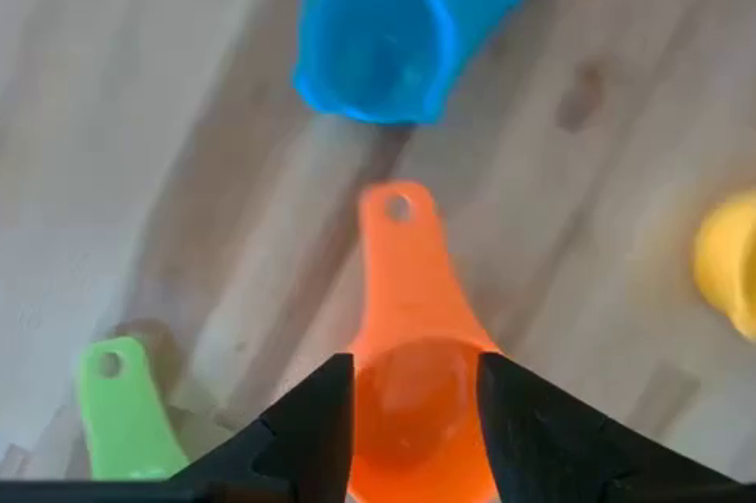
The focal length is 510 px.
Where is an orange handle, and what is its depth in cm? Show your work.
Pixel: (415, 302)
Edge pixels: (403, 180), (423, 339)
Apparent span = sqrt((423 - 403)^2 + (339 - 180)^2) = 160 px
True span: about 6.3 cm
Distance = focal length * true span / apparent span = 510 * 6.3 / 160 = 20.1 cm
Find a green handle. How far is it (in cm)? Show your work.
Pixel: (135, 450)
Edge pixels: (82, 418), (161, 404)
Apparent span = sqrt((161 - 82)^2 + (418 - 404)^2) = 80 px
True span: about 3.3 cm
Distance = focal length * true span / apparent span = 510 * 3.3 / 80 = 21.0 cm
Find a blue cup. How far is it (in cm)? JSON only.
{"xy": [388, 49], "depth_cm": 22.0}
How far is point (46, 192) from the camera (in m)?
0.218
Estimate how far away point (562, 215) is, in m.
0.257
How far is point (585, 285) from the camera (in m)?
0.266
